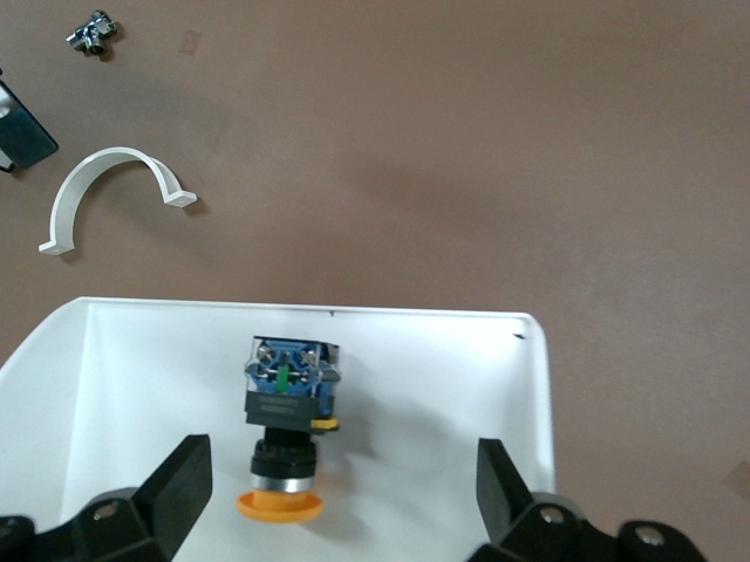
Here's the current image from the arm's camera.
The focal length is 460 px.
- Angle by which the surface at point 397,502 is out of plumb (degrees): 86
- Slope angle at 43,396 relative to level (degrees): 79
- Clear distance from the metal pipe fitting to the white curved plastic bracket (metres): 0.139
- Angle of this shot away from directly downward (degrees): 15
